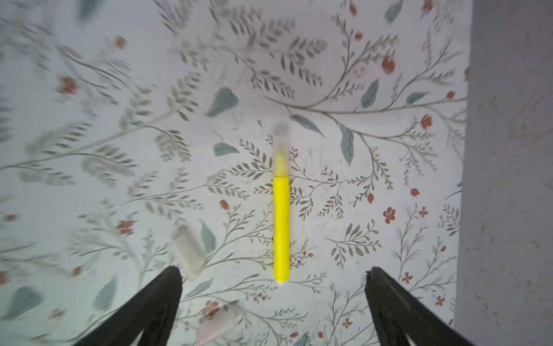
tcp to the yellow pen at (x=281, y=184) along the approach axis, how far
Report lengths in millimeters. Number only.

91

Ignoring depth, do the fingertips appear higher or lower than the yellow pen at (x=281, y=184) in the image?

lower

